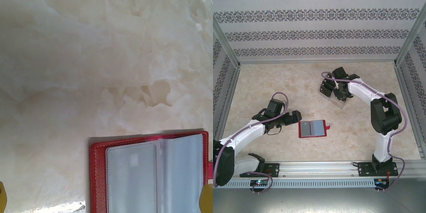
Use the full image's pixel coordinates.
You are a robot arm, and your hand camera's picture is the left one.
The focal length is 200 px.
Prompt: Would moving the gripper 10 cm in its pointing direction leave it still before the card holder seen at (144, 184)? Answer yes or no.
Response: no

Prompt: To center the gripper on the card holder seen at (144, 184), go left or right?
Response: right

